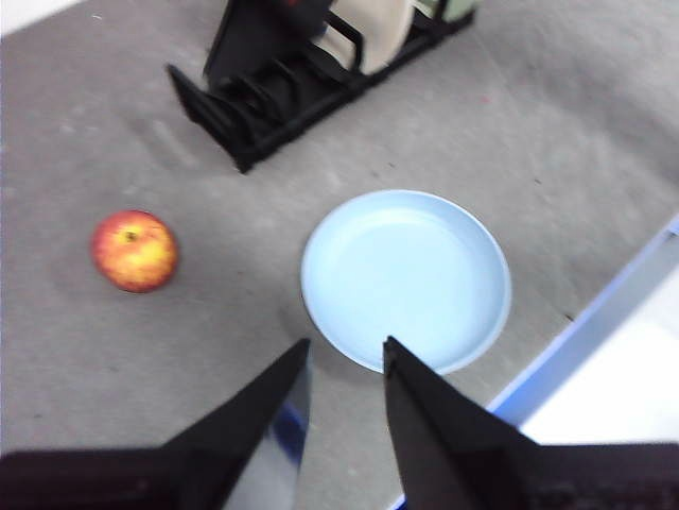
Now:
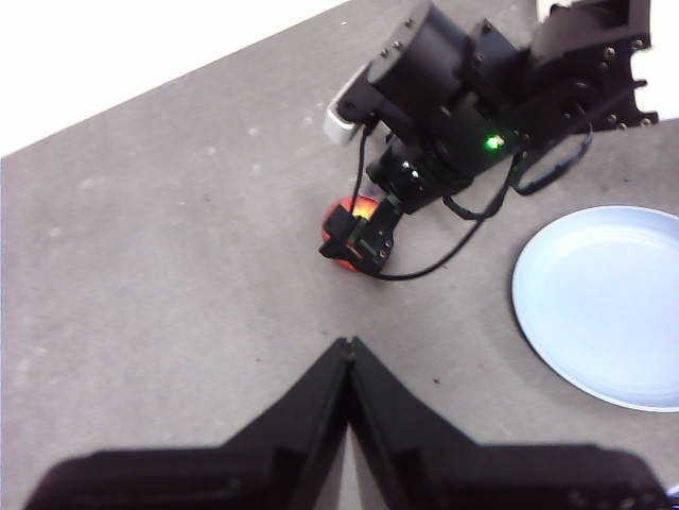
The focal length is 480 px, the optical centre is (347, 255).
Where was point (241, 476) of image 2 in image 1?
on the gripper
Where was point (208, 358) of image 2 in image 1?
out of view
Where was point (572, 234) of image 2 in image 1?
[350, 222]
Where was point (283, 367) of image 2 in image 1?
[70, 415]
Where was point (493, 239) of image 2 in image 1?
[283, 237]
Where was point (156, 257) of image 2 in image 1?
out of view
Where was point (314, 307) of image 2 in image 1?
[99, 340]
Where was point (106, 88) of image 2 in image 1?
out of view
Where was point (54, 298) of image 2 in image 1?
out of view
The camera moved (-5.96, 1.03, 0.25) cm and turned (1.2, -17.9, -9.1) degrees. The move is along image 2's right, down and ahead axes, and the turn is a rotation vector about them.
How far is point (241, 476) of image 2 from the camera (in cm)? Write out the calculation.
Same point in image 1: it moves with the camera, so can't triangulate
Depth ≈ 5.3 cm
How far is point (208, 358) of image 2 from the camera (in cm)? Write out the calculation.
Same point in image 1: out of view, so can't triangulate
Depth ≈ 50.9 cm
